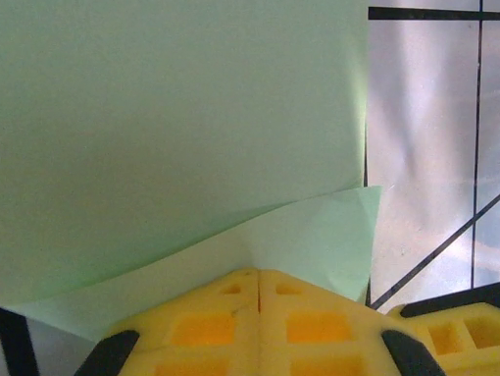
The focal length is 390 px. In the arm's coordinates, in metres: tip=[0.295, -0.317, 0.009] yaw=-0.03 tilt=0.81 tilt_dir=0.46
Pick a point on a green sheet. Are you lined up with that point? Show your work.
Green sheet: pixel (157, 67)
Spot straight below the gripper: (249, 286)
Gap right in the image ≈ -0.024 m
Gap up in the image ≈ 0.051 m
Image right, in the arm's axes = (cos(yaw), sin(yaw)) = (cos(-0.03), sin(-0.03)) = (1.000, -0.030)
Image up, in the arm's axes = (-sin(yaw), cos(yaw)) = (0.030, 1.000)
Move = gap right * image right + gap up * image up = -0.024 * (1.000, -0.030) + 0.051 * (0.030, 1.000) = (-0.022, 0.052) m
Target = tip + move = (0.295, -0.317) + (-0.022, 0.052) = (0.273, -0.265) m
Distance to move = sqrt((-0.022)^2 + 0.052^2) = 0.056 m
Lined up (within 0.02 m)? 0.056 >= 0.02, so no
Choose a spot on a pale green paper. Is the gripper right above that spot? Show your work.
Pale green paper: pixel (316, 239)
Spot straight below the gripper: (249, 286)
Gap right in the image ≈ 0.024 m
Gap up in the image ≈ 0.007 m
Image right, in the arm's axes = (cos(yaw), sin(yaw)) = (cos(-0.03), sin(-0.03)) = (1.000, -0.030)
Image up, in the arm's axes = (-sin(yaw), cos(yaw)) = (0.030, 1.000)
Move = gap right * image right + gap up * image up = 0.024 * (1.000, -0.030) + 0.007 * (0.030, 1.000) = (0.024, 0.006) m
Target = tip + move = (0.295, -0.317) + (0.024, 0.006) = (0.319, -0.311) m
Distance to move = sqrt(0.024^2 + 0.006^2) = 0.025 m
Lined up (within 0.02 m)? 0.025 >= 0.02, so no
